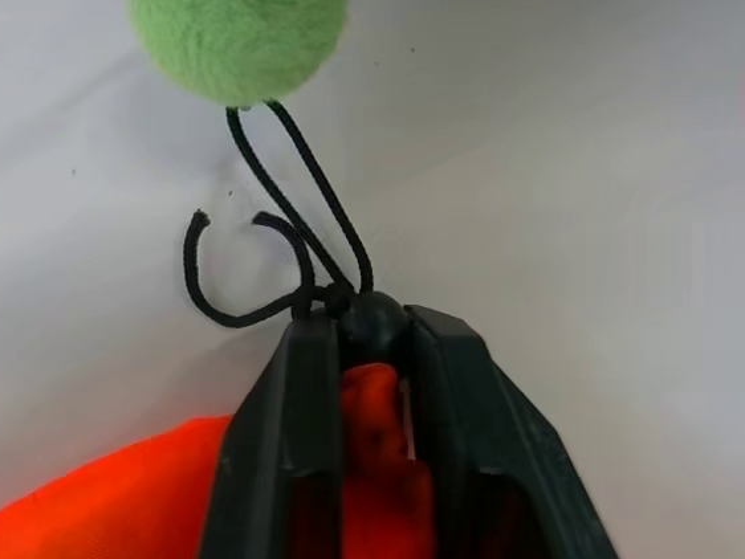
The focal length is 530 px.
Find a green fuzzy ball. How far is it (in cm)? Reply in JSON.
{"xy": [239, 35], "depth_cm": 7.8}
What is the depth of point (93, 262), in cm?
10.9
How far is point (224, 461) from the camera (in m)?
0.063
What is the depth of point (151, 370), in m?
0.101
